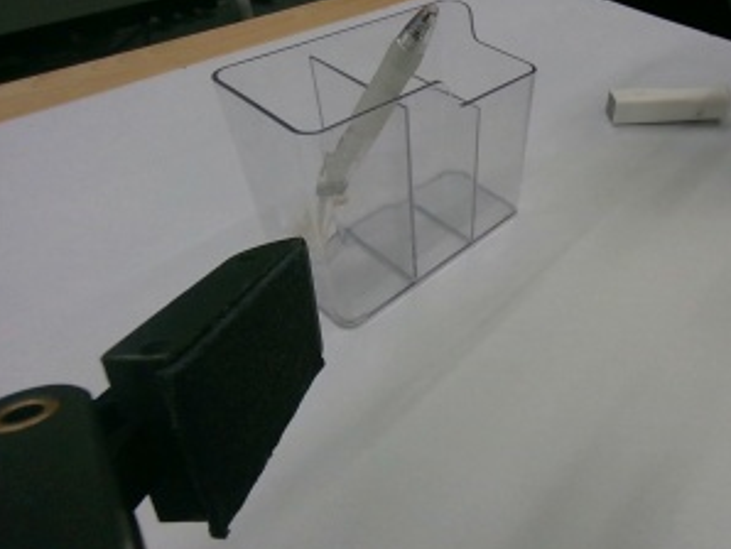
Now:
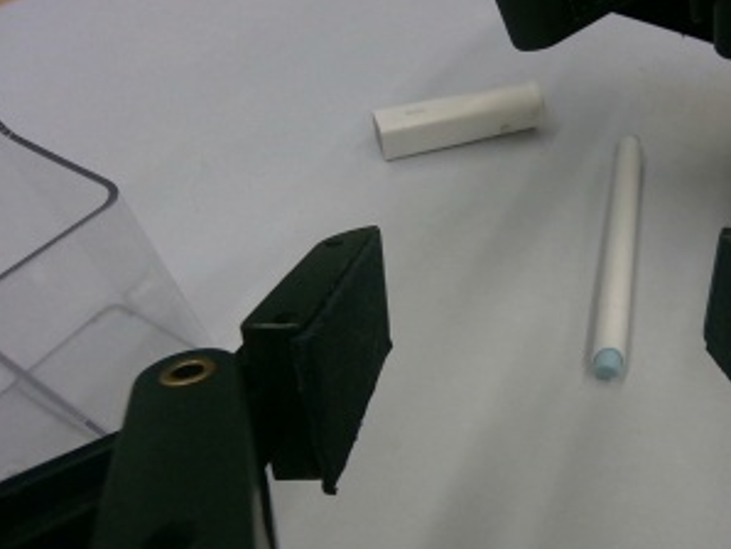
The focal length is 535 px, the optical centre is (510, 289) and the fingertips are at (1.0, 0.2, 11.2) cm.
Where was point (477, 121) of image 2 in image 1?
[681, 105]
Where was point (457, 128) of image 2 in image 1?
[666, 108]
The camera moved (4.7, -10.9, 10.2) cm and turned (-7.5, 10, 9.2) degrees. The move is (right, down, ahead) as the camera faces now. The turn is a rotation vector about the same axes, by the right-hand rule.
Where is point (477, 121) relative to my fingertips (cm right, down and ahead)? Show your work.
Same point in image 1: (681, 105)
Lens distortion: small
With the camera's turn undone = (681, 105) rotated by (7.5, -10, -9.2) degrees = (552, 12)
Parallax in y = 12 - 121 = -109 px
Pixels from centre = 12 - 289 = -277 px
Depth = (focal length × move down - pixels from centre × move ahead) / parallax = (535 × (-10.9) - (-277) × 10.2) / (-109) = (-5831.5 - (-2825.4)) / (-109) = -3006.1 / (-109) = 27.6 cm
Right of the camera = (x - centre x) × depth / focal length = (477 - 510) × 27.6 / 535 = -1.7 cm
Down from the camera = (y - centre y) × depth / focal length = (121 - 289) × 27.6 / 535 = -8.7 cm
From the fingertips = (right, down, depth) - fingertips = (-1.7, -8.7, 27.6) - (1.0, 0.2, 11.2) = (-2.7, -8.9, 16.4) cm
If I closed now, would that point be between the fingertips? no
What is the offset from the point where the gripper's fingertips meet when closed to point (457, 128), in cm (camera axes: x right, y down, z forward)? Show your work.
Same point in image 1: (666, 108)
Lens distortion: small
With the camera's turn undone = (666, 108) rotated by (7.5, -10, -9.2) degrees = (538, 17)
Parallax in y = 17 - 128 = -111 px
Pixels from centre = 17 - 289 = -272 px
Depth = (focal length × move down - pixels from centre × move ahead) / parallax = (535 × (-10.9) - (-272) × 10.2) / (-111) = (-5831.5 - (-2774.4)) / (-111) = -3057.1 / (-111) = 27.5 cm
Right of the camera = (x - centre x) × depth / focal length = (457 - 510) × 27.5 / 535 = -2.7 cm
Down from the camera = (y - centre y) × depth / focal length = (128 - 289) × 27.5 / 535 = -8.3 cm
From the fingertips = (right, down, depth) - fingertips = (-2.7, -8.3, 27.5) - (1.0, 0.2, 11.2) = (-3.7, -8.5, 16.3) cm
If I closed now, would that point be between the fingertips? no
